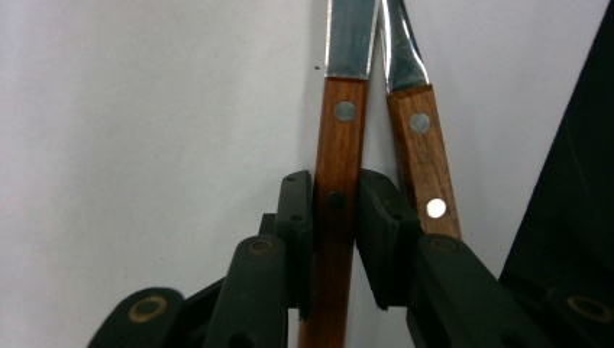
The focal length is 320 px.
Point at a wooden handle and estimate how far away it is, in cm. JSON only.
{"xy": [411, 106], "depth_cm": 9.9}
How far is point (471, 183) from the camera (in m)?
0.109
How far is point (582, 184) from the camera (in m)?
0.108
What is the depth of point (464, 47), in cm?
10.4
